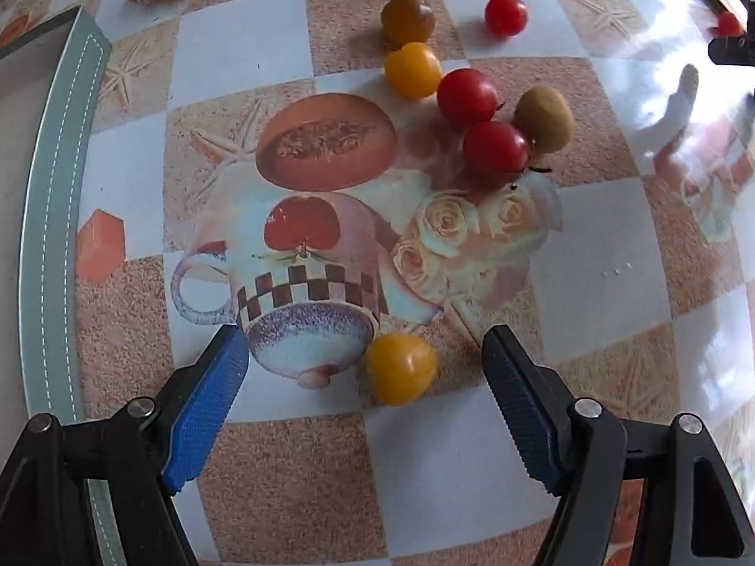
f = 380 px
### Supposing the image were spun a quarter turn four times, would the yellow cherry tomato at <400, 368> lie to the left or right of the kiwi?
Left.

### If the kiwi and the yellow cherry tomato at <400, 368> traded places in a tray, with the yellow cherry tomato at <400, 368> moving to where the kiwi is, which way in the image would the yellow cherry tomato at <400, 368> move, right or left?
Right.

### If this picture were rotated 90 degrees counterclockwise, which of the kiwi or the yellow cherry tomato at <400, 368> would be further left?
The kiwi.

